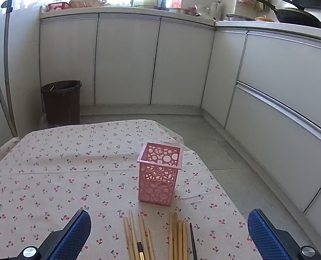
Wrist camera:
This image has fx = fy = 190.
> What's the depth to the small bin at x=62, y=100? (Unit: centimeters) Answer in JSON.
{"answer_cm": 96.2}
> I need to know which of the spot at x=84, y=175 and the black wok at x=296, y=14 is farther from the camera. Answer in JSON.
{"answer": "black wok at x=296, y=14"}
> Tell me: the spot at x=123, y=43 or the spot at x=282, y=188, which is nearer the camera? Answer in JSON.
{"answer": "spot at x=282, y=188"}
> The spot at x=307, y=252 is how far from the camera? (Unit: centimeters) Answer in JSON.
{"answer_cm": 5.2}
> What's the camera's distance to the spot at x=121, y=125? (Unit: centimeters) Answer in JSON.
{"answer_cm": 66.2}
